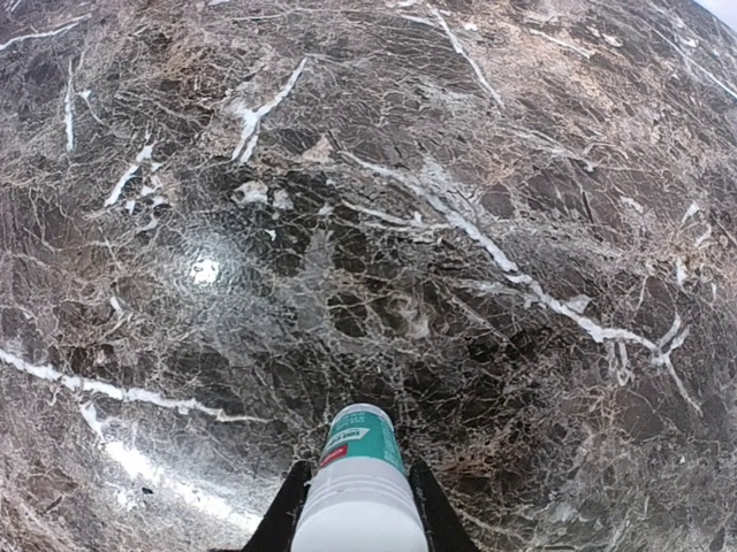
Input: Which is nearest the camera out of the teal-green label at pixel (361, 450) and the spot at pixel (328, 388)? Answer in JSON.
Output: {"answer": "teal-green label at pixel (361, 450)"}
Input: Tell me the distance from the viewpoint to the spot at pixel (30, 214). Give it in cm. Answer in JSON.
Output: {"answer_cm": 16.9}
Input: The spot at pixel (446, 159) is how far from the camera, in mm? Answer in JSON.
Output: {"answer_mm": 174}
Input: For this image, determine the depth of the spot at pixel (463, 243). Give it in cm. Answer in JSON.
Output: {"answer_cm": 16.5}
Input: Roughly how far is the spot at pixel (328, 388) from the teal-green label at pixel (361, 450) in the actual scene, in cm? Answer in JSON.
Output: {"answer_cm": 6.4}
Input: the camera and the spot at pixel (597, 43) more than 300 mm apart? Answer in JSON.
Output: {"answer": false}
